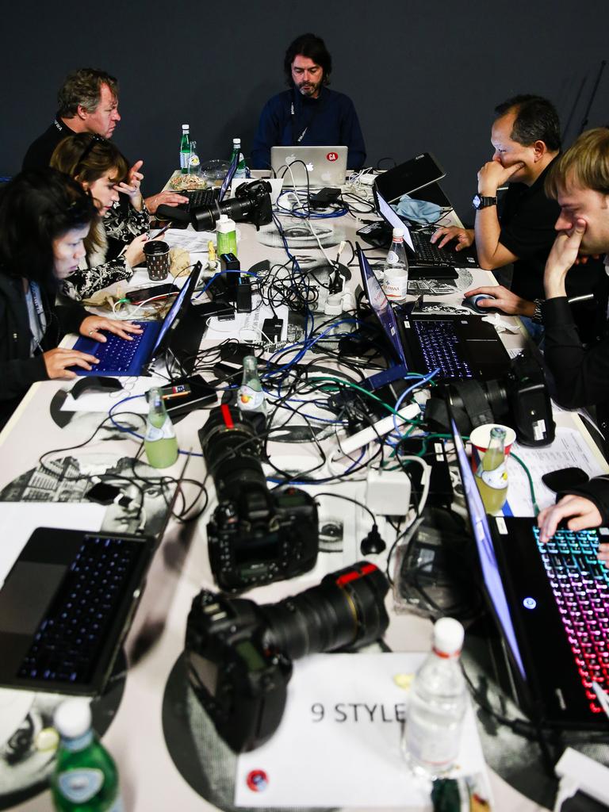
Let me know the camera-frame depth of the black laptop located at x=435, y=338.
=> The photo places the black laptop located at x=435, y=338 at a depth of 193 cm.
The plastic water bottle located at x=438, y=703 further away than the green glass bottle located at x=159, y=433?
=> nope
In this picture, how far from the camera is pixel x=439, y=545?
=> By my estimate, pixel x=439, y=545 is 137 cm from the camera.
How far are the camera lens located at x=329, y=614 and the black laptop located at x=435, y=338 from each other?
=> In the real scene, the camera lens located at x=329, y=614 and the black laptop located at x=435, y=338 are separated by 87 cm, point to point.
